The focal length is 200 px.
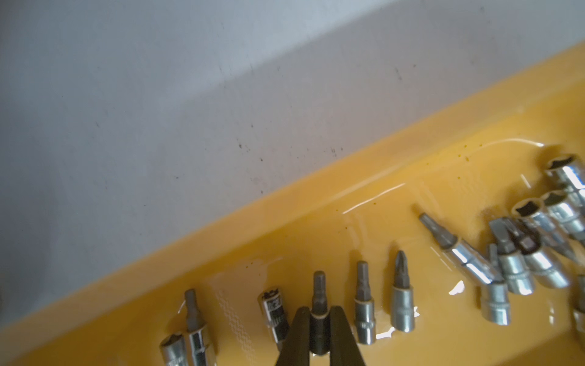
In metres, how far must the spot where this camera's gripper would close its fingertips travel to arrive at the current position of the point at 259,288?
0.023

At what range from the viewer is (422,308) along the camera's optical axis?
0.104 meters

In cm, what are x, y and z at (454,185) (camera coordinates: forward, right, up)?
(10.2, 7.6, 0.2)

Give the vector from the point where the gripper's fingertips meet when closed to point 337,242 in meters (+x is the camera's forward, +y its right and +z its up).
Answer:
(0.008, 0.018, 0.026)

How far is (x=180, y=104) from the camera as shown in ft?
0.337

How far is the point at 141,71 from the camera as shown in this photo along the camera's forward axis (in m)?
0.102

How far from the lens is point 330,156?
104 mm

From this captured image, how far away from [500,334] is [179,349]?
0.160 metres

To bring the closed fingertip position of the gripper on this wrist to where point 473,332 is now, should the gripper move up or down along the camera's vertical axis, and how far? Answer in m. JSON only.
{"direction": "down", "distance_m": 0.018}

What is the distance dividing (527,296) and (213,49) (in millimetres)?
198

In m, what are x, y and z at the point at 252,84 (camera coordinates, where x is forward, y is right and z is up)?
(0.103, -0.025, 0.050)

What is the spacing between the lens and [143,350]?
0.339 ft

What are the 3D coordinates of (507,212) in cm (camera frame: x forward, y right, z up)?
(10.3, 10.3, -1.0)

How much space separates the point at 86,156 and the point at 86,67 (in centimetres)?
4.1

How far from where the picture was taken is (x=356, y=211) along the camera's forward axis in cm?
10.3

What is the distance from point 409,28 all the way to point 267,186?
0.340 feet

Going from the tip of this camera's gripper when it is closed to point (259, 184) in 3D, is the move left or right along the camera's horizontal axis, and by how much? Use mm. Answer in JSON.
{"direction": "left", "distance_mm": 21}

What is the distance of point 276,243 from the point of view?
10.3cm

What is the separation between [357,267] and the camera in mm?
101

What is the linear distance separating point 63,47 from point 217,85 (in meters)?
0.077

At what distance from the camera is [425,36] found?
104 millimetres
